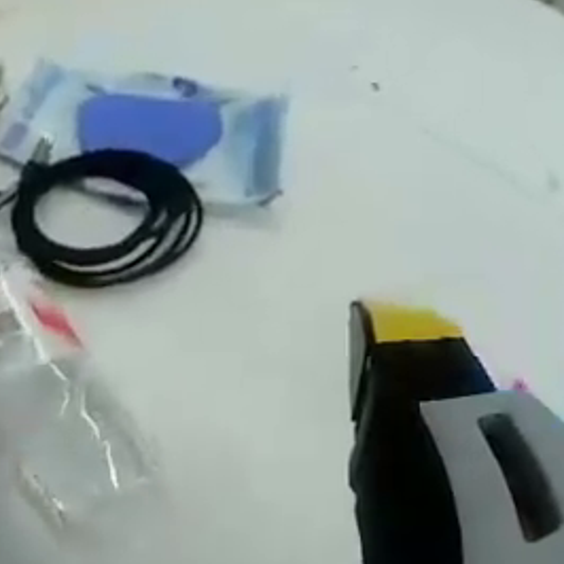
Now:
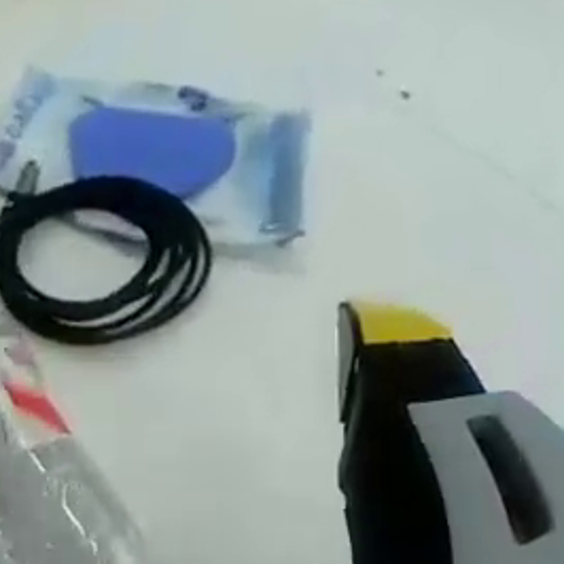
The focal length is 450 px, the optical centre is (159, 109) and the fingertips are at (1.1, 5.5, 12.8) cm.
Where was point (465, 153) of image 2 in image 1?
[434, 137]
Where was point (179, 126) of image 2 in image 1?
[173, 108]
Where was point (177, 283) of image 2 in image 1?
[173, 235]
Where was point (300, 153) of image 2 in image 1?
[279, 129]
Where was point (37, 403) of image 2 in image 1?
[55, 319]
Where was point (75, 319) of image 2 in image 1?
[85, 264]
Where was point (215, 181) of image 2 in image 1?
[205, 152]
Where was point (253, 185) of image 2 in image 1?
[239, 155]
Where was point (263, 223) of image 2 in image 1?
[248, 187]
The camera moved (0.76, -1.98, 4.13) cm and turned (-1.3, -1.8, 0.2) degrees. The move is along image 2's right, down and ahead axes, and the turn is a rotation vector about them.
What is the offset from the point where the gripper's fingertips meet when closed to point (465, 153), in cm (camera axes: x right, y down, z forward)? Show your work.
In image 1: (434, 137)
Lens distortion: too large to triangulate
Depth: about 28.0 cm
Right of the camera: about 23.0 cm
Down from the camera: about 3.3 cm
From the fingertips = (right, down, depth) - fingertips = (23.0, 3.3, 28.0) - (1.1, 5.5, 12.8) = (21.9, -2.2, 15.2) cm
Would closing now pinch that exact spot? no
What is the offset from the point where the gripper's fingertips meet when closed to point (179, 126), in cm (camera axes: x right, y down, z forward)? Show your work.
In image 1: (173, 108)
Lens distortion: small
Corrected for the turn = (173, 108) rotated by (1.3, 1.8, -0.2) degrees = (187, 98)
Parallax in y = 98 - 126 = -28 px
Pixels from centre = 98 - 109 = -11 px
Depth = (focal length * move down - pixels from centre * move ahead) / parallax = (450 * (-1.98) - (-11) * 4.13) / (-28) = (-891 - (-45.43)) / (-28) = -845.57 / (-28) = 30.2 cm
Right of the camera = (x - centre x) * depth / focal length = (179 - 159) * 30.2 / 450 = 1.3 cm
Down from the camera = (y - centre y) * depth / focal length = (126 - 109) * 30.2 / 450 = 1.1 cm
From the fingertips = (right, down, depth) - fingertips = (1.3, 1.1, 30.2) - (1.1, 5.5, 12.8) = (0.2, -4.4, 17.4) cm
Would closing now pinch that exact spot? no
